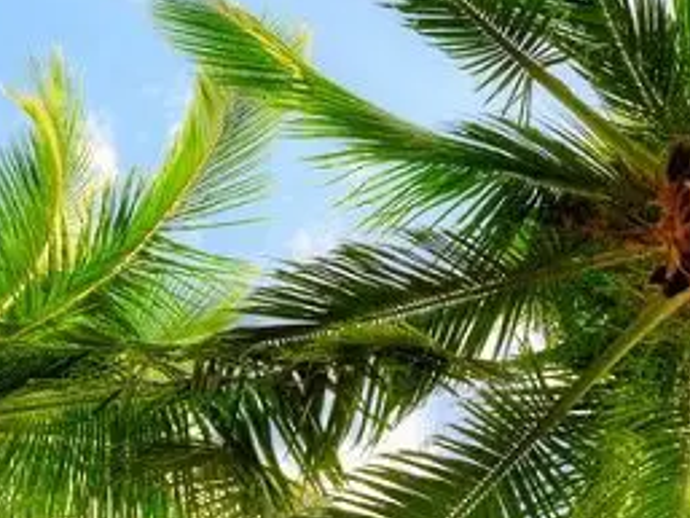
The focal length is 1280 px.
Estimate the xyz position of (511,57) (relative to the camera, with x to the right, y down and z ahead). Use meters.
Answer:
(0.73, -0.89, 5.70)

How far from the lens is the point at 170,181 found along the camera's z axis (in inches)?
282

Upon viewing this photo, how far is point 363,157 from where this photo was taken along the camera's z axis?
20.4ft

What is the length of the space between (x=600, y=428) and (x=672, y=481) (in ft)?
1.38

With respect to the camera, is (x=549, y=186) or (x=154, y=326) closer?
(x=549, y=186)

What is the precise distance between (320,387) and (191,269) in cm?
206

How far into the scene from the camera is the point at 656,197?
5566 mm

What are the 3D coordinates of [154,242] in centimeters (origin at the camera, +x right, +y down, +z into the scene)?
(-108, -9, 718)

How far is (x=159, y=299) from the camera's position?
733 cm

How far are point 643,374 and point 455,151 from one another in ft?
4.22

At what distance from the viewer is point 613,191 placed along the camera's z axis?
5832 millimetres

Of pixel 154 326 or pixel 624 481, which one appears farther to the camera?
pixel 154 326

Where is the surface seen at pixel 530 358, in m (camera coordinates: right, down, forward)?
(0.79, 0.42, 5.76)

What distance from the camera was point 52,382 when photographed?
5399mm

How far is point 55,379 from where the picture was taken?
17.7 ft

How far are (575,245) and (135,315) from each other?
8.46 feet

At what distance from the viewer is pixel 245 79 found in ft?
21.3

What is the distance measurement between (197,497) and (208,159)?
231 cm

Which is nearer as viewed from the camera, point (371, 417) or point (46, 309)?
point (371, 417)

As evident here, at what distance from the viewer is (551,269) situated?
19.3ft

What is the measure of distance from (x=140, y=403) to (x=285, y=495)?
0.72 m
